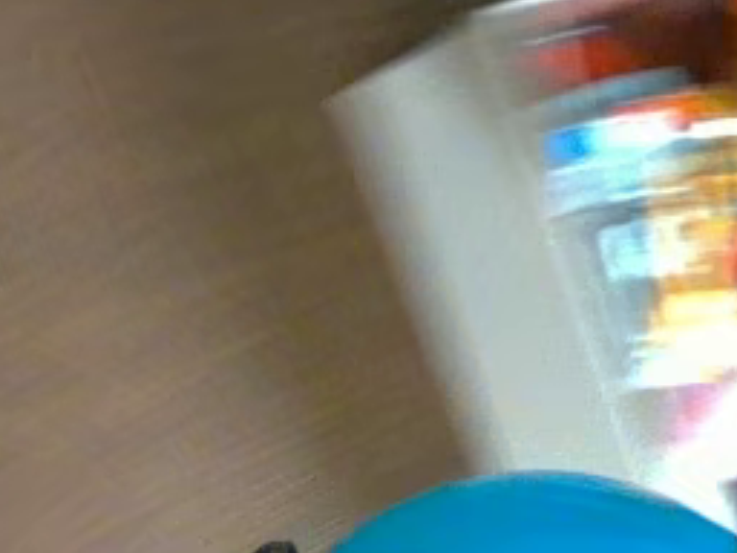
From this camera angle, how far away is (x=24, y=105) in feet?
0.810

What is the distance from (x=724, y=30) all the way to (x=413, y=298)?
5.50 inches

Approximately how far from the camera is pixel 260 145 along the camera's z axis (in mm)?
267

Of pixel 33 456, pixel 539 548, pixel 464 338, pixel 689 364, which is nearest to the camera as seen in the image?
pixel 539 548

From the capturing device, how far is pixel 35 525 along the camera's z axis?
0.247m

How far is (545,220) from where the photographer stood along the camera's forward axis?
0.207m

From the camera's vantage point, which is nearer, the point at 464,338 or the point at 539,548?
the point at 539,548

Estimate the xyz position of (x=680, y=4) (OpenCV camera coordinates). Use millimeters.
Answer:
(109, -96, 313)

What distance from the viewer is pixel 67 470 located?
249 mm

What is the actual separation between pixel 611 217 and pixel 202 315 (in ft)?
0.367

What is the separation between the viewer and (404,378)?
0.280m

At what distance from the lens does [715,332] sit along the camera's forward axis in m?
0.225

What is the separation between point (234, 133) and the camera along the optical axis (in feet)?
0.867

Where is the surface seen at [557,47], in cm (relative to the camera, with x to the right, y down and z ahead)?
(4.8, -5.8, 23.3)

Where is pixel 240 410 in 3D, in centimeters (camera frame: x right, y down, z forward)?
(-3.3, 3.6, 26.4)

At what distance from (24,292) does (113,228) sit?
2.6 centimetres

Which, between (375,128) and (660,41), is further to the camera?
(660,41)

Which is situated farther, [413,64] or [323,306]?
[323,306]

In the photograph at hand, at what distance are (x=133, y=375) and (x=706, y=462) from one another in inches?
6.30

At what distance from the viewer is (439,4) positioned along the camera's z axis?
0.285 meters

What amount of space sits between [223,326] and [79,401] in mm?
39

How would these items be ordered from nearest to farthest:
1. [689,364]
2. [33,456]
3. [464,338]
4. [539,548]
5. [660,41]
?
[539,548], [689,364], [33,456], [464,338], [660,41]

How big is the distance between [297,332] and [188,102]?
0.069 metres
